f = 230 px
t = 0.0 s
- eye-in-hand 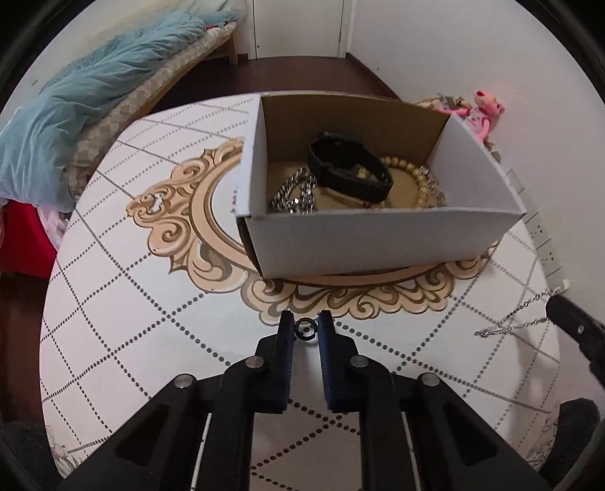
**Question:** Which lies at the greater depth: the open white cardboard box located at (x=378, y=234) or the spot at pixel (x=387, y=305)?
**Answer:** The spot at pixel (x=387, y=305), by depth.

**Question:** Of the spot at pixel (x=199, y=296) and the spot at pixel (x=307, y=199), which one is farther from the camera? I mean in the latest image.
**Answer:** That's the spot at pixel (x=307, y=199).

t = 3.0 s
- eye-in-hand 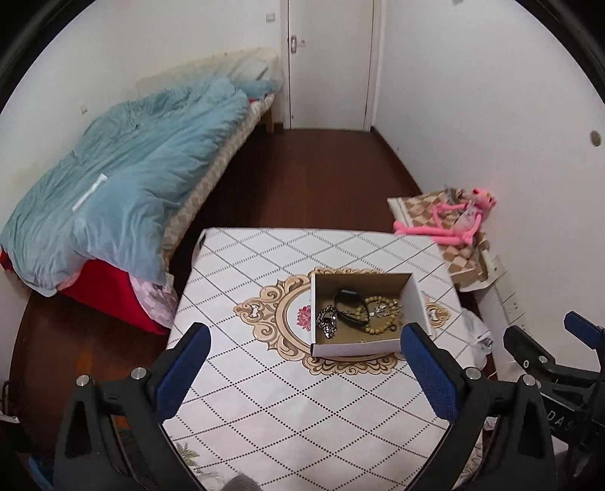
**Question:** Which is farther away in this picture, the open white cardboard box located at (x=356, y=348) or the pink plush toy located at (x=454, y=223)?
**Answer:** That's the pink plush toy.

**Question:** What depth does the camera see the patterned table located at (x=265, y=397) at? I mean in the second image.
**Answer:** It's roughly 30.6 cm from the lens.

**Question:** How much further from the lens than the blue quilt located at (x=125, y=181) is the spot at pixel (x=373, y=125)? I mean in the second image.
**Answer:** Looks like 171.9 cm.

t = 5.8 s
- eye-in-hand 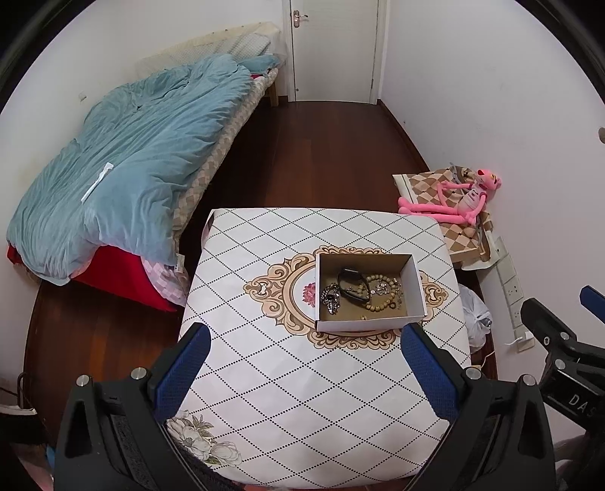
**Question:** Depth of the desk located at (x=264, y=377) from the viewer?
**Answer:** 34.9 cm from the camera.

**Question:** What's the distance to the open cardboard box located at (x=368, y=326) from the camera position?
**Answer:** That's 36.1 cm.

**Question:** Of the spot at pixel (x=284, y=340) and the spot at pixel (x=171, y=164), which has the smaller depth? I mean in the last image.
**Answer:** The nearer one is the spot at pixel (x=284, y=340).

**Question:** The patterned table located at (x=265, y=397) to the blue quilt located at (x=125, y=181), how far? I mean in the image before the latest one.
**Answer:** Best guess: 56.2 cm.

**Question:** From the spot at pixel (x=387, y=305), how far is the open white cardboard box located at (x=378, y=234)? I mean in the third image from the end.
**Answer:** 6.2 cm

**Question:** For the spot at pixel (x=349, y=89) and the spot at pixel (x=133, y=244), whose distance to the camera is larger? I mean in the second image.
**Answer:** The spot at pixel (x=349, y=89) is the more distant one.

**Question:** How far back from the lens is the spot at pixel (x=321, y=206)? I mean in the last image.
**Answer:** 117.8 cm.

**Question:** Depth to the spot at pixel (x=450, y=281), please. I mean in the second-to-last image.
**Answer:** It's 44.4 cm away.

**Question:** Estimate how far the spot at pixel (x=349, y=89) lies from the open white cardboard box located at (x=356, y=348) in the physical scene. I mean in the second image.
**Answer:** Around 240.5 cm, point to point.

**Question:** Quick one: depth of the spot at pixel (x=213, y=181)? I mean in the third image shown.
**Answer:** I'd estimate 131.7 cm.

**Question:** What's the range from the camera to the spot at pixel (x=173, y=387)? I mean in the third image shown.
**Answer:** Roughly 7.0 cm.

